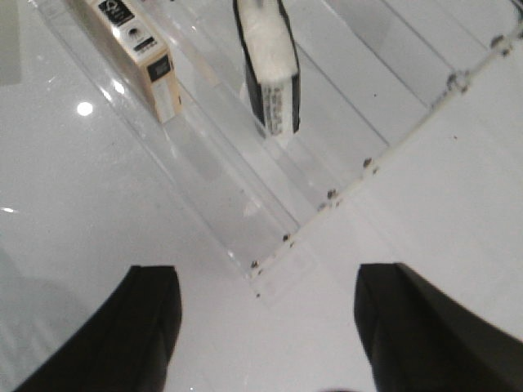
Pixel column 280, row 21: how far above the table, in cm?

About 15 cm.

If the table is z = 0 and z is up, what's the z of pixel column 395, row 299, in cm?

About 22 cm.

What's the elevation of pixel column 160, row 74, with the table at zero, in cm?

About 7 cm.

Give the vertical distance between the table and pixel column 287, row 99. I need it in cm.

About 13 cm.

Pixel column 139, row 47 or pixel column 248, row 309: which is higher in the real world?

Pixel column 139, row 47.

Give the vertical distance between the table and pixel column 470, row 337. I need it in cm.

About 24 cm.

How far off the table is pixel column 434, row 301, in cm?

About 23 cm.

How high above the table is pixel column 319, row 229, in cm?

About 0 cm.

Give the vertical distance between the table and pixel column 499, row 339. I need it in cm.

About 24 cm.

